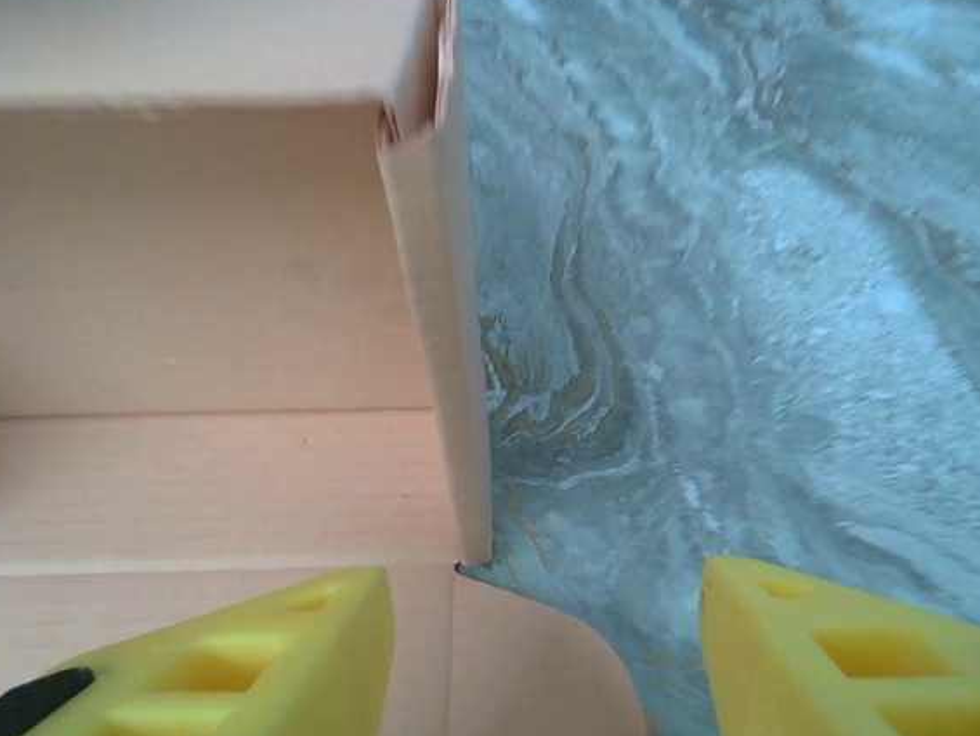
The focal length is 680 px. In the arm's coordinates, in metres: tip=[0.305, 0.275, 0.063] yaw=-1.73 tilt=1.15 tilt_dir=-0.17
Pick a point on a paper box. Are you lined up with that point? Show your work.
Paper box: pixel (233, 398)
Spot straight below the gripper: (542, 680)
Gap right in the image ≈ -0.069 m
Gap up in the image ≈ 0.055 m
Image right, in the arm's axes = (cos(yaw), sin(yaw)) = (cos(-1.73), sin(-1.73)) = (-0.159, -0.987)
Image up, in the arm's axes = (-sin(yaw), cos(yaw)) = (0.987, -0.159)
Move = gap right · image right + gap up · image up = -0.069 · (-0.159, -0.987) + 0.055 · (0.987, -0.159) = (0.065, 0.059) m
New position = tip + move = (0.305, 0.275) + (0.065, 0.059) = (0.370, 0.334) m
Length of the move = √(0.065² + 0.059²) = 0.088 m
Lined up (within 0.02 m)? 0.088 ≥ 0.02, so no
